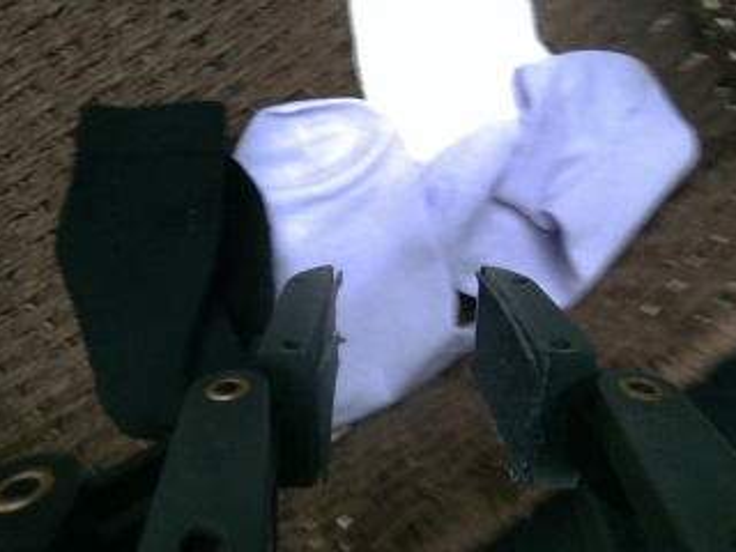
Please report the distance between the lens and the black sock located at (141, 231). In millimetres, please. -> I'd say 178 millimetres.
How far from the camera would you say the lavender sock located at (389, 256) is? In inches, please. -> That's 8.4 inches.
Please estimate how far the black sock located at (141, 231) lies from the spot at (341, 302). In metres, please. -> Roughly 0.085 metres in a straight line.
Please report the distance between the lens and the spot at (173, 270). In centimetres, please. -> 17.3 centimetres, roughly.
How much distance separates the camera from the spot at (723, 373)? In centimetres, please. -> About 25.6 centimetres.
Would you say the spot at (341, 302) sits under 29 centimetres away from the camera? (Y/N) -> Y.
